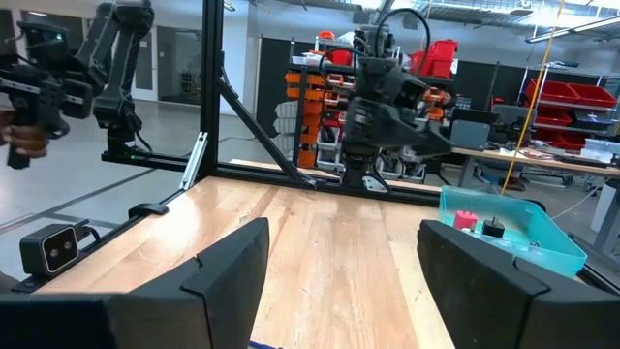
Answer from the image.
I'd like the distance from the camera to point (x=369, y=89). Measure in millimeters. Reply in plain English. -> The depth at point (x=369, y=89) is 525 millimeters.
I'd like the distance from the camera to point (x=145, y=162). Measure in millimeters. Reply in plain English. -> The depth at point (x=145, y=162) is 775 millimeters.
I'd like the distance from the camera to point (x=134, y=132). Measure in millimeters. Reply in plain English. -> The depth at point (x=134, y=132) is 777 millimeters.
